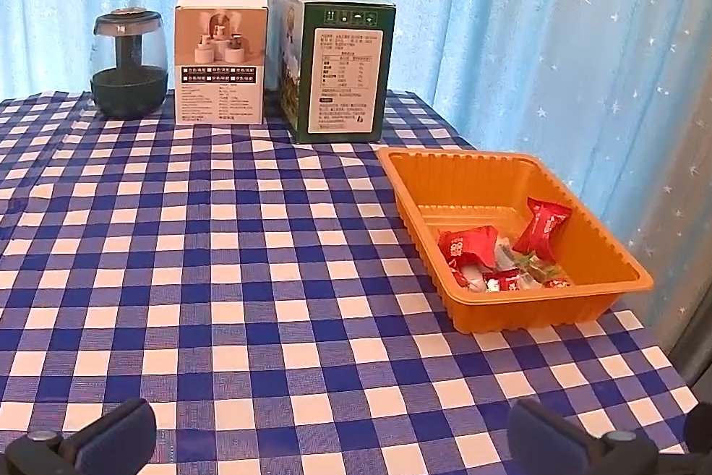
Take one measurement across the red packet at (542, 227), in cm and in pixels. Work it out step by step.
Physical size ≈ 5.9 cm
Edge pixels: (534, 254), (550, 202)
Size in pixels = sqrt((550 - 534)^2 + (254 - 202)^2) = 54 px
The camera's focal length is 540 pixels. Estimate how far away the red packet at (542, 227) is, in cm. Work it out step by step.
Distance from the camera = focal length * physical size / size in pixels = 540 * 5.9 / 54 = 59.0 cm
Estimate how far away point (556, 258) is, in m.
0.560
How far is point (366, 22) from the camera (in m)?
0.650
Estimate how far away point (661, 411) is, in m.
0.393
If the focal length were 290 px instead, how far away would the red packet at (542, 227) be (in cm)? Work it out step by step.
Distance from the camera = focal length * physical size / size in pixels = 290 * 5.9 / 54 = 31.7 cm
